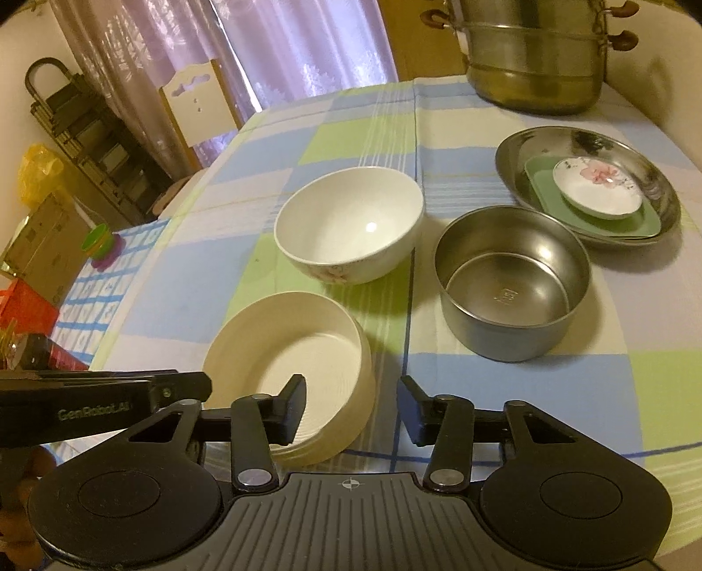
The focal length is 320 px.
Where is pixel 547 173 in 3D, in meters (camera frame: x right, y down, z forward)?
(0.227, -0.148, 0.306)

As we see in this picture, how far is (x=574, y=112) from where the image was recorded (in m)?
0.369

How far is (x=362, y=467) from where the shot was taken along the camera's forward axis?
195 mm

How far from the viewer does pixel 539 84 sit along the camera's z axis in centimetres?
34.5

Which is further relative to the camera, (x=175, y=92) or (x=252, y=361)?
(x=175, y=92)

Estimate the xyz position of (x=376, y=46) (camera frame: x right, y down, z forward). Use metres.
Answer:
(0.123, -1.185, 1.179)

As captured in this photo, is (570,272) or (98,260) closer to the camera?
(570,272)

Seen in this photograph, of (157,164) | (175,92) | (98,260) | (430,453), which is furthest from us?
(157,164)

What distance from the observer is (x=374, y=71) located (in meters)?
1.297

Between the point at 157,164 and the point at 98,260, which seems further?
the point at 157,164

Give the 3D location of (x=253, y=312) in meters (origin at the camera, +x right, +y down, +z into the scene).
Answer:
(-0.072, 0.007, 0.237)

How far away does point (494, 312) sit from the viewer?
234 millimetres

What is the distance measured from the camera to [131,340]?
33.0cm

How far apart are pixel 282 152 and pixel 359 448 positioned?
47.8 cm

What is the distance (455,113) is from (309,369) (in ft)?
1.502

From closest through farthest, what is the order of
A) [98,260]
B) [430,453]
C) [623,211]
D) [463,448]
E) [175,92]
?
[463,448], [430,453], [623,211], [98,260], [175,92]

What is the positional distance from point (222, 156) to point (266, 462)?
0.665 meters

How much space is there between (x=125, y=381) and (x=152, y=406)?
2.3 centimetres

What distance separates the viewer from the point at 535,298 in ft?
0.752

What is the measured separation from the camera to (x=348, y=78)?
1.360 m

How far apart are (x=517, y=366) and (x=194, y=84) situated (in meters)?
1.652

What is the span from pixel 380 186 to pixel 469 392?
19.2cm

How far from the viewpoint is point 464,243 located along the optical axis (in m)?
0.250
